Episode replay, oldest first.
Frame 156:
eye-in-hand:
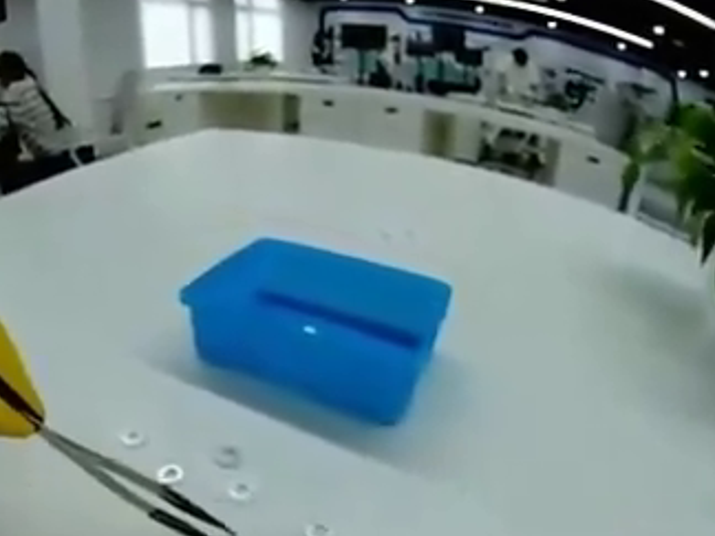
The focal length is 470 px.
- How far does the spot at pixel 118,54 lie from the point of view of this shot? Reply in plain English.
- It's about 3.50m away.
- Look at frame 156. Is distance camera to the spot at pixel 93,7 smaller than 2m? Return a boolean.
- false
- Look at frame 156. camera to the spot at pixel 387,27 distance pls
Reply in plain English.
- Around 4.95m.
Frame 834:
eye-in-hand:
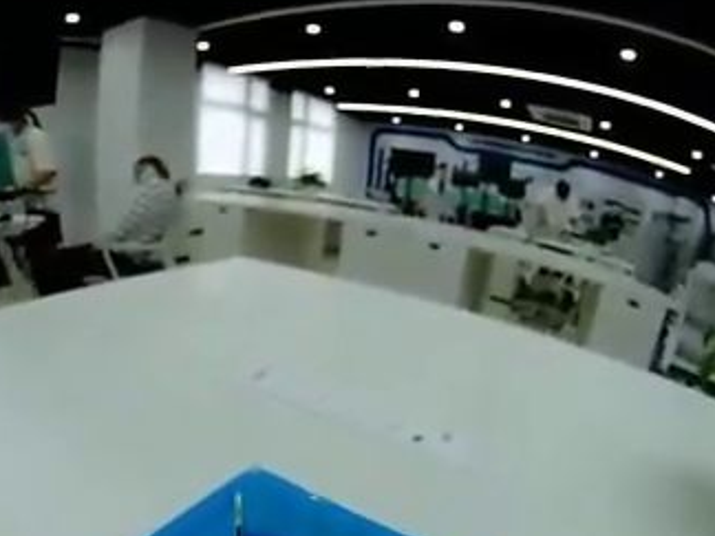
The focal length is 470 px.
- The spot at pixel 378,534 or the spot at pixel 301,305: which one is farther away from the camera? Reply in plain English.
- The spot at pixel 301,305 is further away.
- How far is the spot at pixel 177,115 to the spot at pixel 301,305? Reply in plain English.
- Around 3.73m.
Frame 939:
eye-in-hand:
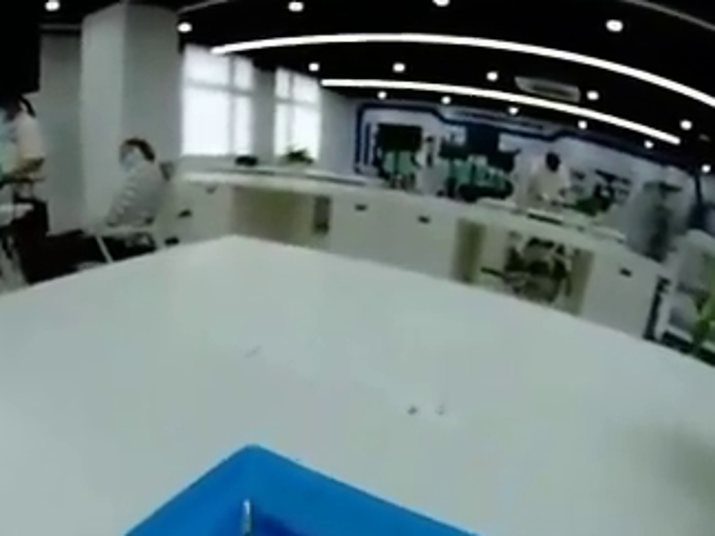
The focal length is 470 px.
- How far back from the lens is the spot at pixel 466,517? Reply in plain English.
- The spot at pixel 466,517 sits about 0.31m away.
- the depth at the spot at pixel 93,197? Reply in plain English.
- Approximately 3.69m.
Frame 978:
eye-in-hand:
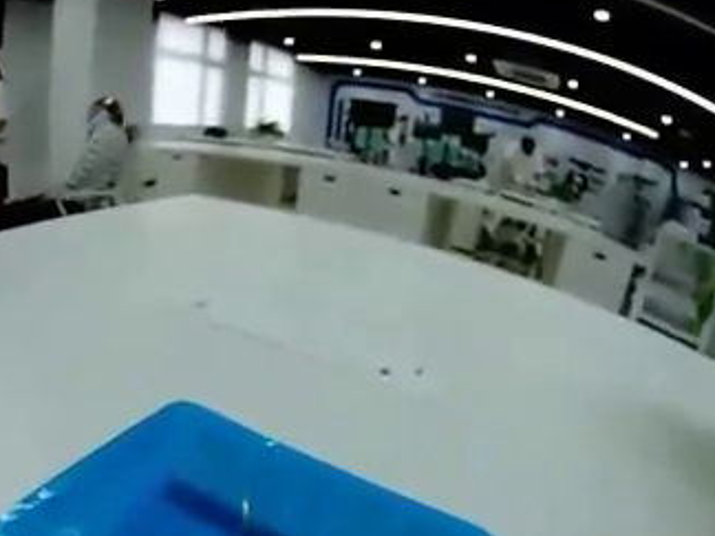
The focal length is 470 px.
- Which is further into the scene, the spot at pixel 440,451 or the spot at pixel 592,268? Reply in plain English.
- I think the spot at pixel 592,268.
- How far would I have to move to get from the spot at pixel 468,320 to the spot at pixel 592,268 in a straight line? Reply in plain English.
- I'd say 1.94m.
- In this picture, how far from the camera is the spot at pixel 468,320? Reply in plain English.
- Its depth is about 0.57m.
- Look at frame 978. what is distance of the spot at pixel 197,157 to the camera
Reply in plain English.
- Roughly 3.01m from the viewpoint.
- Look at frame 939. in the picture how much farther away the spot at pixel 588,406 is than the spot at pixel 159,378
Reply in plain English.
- Looks like 0.08m.
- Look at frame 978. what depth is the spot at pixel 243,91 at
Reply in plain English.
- Maybe 5.44m.
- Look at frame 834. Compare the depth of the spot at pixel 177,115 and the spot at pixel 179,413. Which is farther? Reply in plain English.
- That would be the spot at pixel 177,115.
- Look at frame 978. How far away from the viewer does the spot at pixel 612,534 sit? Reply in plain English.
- Looks like 0.25m.
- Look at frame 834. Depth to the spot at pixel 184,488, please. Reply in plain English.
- Maybe 0.31m.
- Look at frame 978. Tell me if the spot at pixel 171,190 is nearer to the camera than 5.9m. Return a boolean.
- true
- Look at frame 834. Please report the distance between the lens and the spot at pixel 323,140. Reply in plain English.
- I'd say 5.73m.
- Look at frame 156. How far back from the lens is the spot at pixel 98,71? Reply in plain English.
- Roughly 3.36m from the viewpoint.
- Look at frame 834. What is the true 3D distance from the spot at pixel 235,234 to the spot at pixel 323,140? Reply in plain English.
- I'd say 2.87m.
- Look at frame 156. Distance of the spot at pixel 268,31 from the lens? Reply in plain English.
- 5.34m, roughly.
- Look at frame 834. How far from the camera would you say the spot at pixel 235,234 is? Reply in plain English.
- I'd estimate 3.26m.
